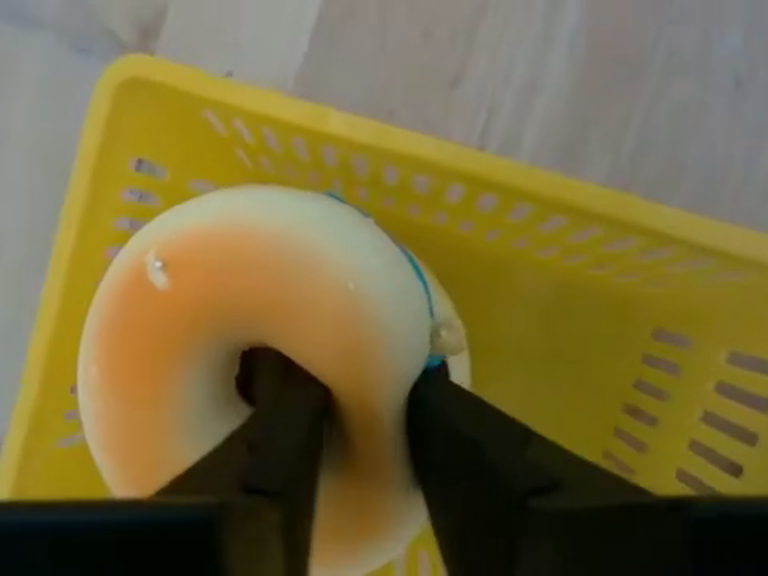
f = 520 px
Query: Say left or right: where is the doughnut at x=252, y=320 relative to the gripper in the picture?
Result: Left
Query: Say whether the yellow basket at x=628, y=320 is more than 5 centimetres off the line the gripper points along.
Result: Yes
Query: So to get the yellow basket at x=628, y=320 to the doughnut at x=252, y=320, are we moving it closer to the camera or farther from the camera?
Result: Closer
